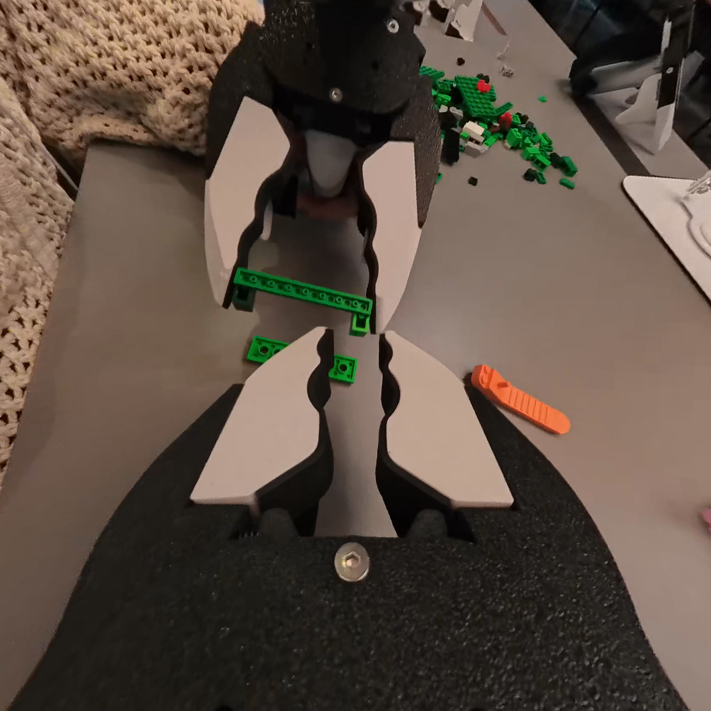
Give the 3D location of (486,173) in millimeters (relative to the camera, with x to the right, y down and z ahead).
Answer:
(137, -191, 313)

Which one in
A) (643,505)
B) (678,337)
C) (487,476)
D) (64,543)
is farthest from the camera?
(678,337)

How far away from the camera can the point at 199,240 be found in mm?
205

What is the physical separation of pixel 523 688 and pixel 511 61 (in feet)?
2.21

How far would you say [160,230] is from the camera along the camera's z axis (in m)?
0.20

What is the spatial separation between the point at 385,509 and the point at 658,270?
14.68 inches

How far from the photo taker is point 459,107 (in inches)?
13.92

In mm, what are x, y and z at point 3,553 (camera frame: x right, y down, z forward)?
(-145, 82, 123)

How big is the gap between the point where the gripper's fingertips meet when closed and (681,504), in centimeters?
25.0

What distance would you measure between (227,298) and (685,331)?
38.9cm

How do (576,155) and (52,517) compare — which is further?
(576,155)

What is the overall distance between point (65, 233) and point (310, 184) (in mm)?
157

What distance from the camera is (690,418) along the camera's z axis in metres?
0.23

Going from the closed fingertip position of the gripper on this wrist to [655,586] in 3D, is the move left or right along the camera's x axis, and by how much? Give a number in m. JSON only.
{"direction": "right", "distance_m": 0.174}

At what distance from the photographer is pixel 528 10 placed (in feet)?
2.05

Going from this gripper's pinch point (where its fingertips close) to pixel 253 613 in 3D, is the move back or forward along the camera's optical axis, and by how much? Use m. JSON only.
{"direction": "back", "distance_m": 0.100}

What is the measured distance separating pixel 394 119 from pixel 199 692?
0.633 ft

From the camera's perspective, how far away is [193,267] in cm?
19.6

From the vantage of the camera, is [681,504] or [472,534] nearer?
[472,534]

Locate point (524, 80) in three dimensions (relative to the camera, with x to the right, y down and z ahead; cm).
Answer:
(24.5, -39.8, 43.2)

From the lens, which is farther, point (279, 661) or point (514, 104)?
point (514, 104)

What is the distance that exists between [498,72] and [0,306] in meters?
0.60

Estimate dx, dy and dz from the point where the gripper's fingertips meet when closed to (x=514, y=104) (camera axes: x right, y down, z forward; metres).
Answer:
(0.210, -0.321, 0.250)

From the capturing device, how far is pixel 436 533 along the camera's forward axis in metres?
0.06

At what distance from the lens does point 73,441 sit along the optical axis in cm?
14.4

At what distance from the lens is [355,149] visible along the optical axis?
16.2 cm

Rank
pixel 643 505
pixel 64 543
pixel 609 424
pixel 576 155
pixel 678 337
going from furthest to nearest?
pixel 576 155 → pixel 678 337 → pixel 609 424 → pixel 643 505 → pixel 64 543
